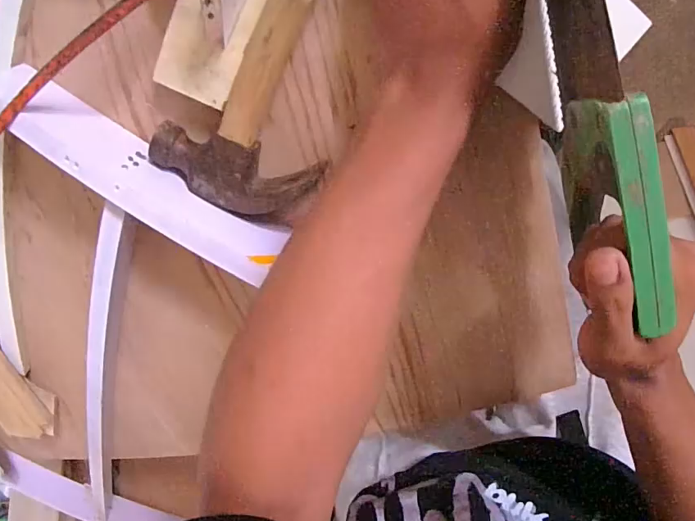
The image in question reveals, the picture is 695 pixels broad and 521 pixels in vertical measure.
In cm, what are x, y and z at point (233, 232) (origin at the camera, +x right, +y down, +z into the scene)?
(-8.0, -1.8, 34.4)

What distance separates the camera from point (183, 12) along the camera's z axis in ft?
0.985

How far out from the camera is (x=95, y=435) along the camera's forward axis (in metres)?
0.491

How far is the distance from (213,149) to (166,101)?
0.187 ft

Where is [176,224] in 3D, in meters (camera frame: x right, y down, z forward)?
(-0.118, -0.022, 0.327)

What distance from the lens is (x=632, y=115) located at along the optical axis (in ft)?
0.621

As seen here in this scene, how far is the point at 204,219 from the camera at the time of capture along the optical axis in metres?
0.341

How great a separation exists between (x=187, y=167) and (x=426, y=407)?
0.311m

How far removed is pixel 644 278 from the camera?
0.208m

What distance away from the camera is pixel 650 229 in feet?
0.657

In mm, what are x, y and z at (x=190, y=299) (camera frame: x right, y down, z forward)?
(-148, 36, 451)

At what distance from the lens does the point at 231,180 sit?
1.142 feet

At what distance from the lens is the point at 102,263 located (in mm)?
369

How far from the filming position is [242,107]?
1.058 feet
